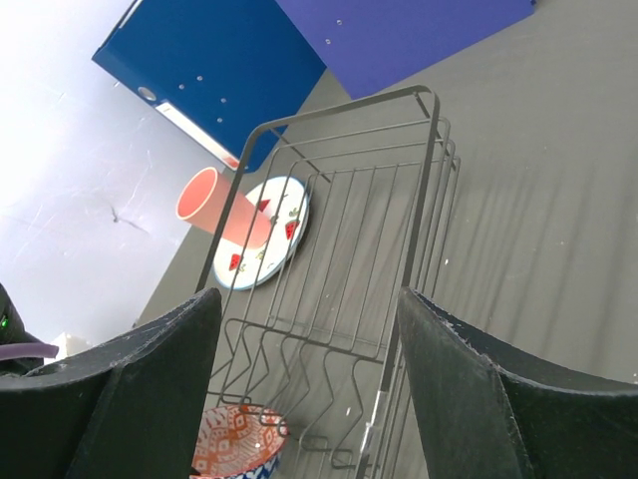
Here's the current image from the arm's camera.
Input: Is the gripper currently to the right of the patterned bowl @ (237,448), so that it must move left? Return a boolean.
Output: true
Input: Forward gap along the tool axis between gripper tips and the patterned bowl, in inches?
Output: Around 0.5 inches to go.
